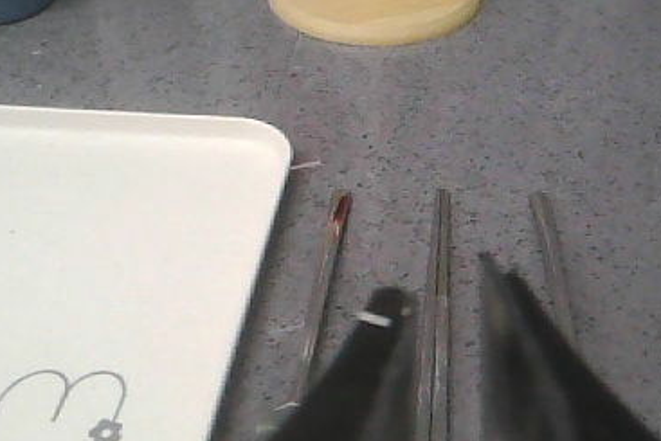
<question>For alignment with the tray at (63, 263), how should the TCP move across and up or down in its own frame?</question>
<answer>left 17.1 cm, then down 13.4 cm</answer>
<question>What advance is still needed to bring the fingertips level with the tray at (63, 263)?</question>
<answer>approx. 24.9 cm</answer>
